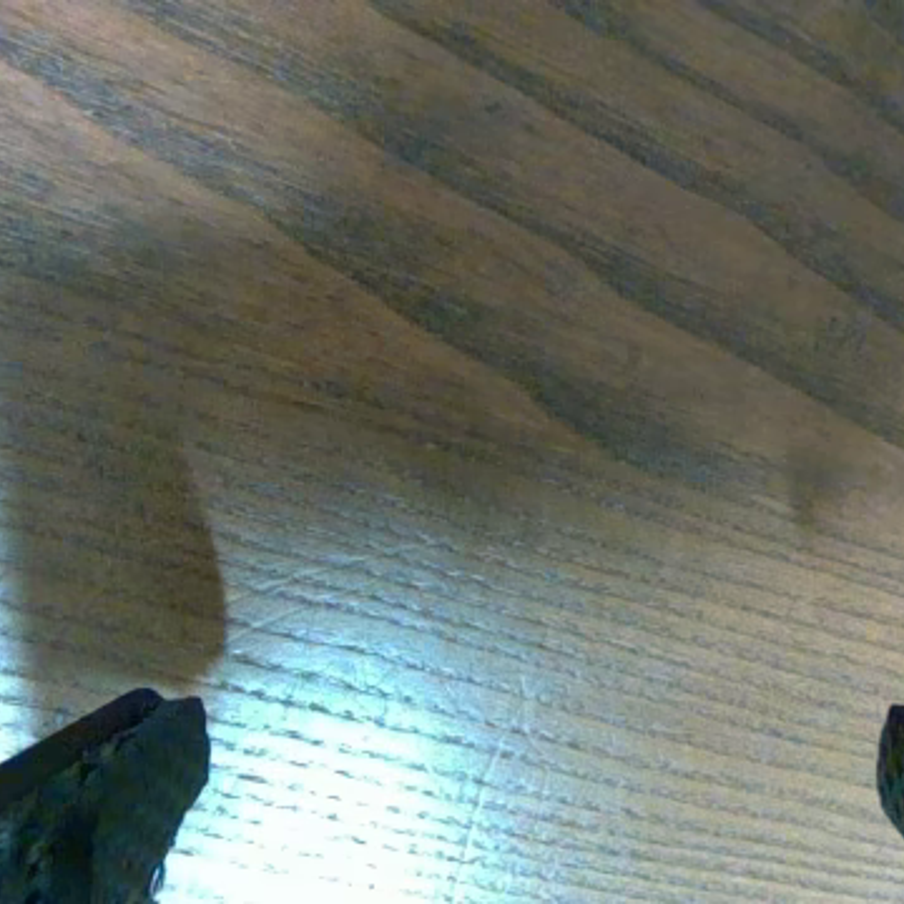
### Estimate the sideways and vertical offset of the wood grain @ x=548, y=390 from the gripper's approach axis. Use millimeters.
1 to the right; 32 up

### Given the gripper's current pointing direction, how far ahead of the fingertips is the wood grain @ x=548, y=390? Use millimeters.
31

